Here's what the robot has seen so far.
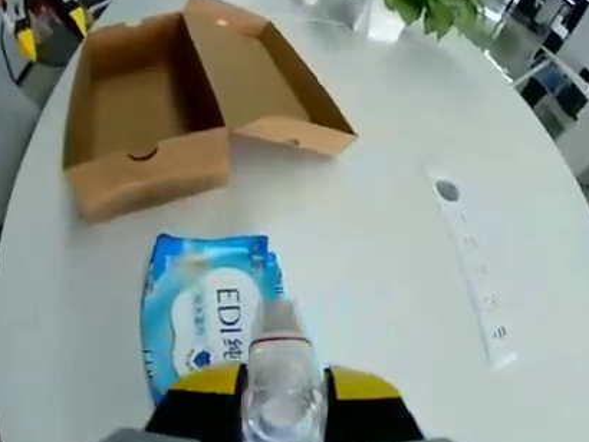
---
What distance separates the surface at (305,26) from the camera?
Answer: 56.1 cm
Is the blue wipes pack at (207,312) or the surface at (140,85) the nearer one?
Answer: the blue wipes pack at (207,312)
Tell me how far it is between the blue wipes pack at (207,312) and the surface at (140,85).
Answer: 35.5 cm
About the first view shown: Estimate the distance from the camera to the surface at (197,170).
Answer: 27.6 cm
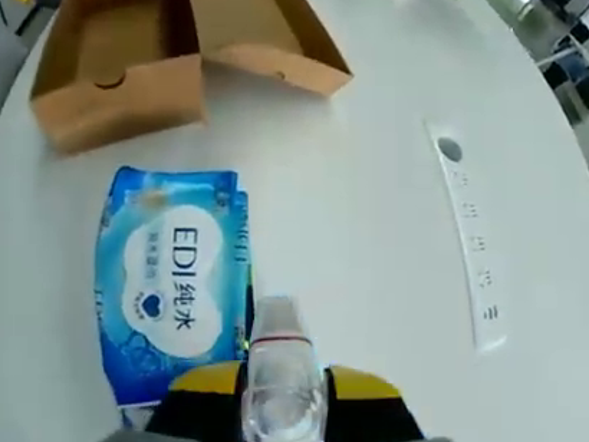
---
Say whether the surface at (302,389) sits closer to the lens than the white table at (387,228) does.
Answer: yes
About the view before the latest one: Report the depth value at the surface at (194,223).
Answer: 29.9 cm
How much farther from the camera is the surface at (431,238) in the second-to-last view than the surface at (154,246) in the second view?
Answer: 14.9 cm
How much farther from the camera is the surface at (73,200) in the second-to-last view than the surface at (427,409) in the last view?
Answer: 3.8 cm
